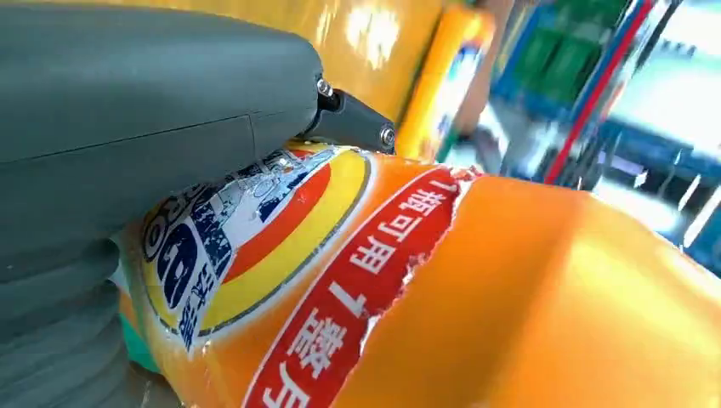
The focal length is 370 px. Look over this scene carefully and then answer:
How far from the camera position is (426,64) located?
1.889 feet

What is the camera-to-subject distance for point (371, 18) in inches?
17.04

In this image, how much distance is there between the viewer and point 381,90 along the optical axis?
1.719ft
